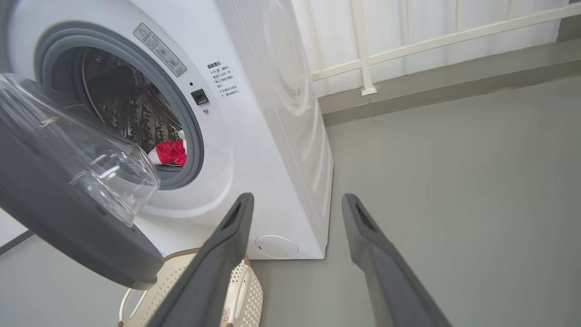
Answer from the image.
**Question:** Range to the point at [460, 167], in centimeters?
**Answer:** 61.4 centimeters

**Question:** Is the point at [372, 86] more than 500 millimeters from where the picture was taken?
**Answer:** Yes

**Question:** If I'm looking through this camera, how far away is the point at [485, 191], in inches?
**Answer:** 20.9 inches

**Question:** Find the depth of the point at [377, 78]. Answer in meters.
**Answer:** 1.124 meters

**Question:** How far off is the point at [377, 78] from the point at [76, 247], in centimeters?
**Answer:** 123.6 centimeters

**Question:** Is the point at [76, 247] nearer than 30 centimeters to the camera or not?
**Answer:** Yes

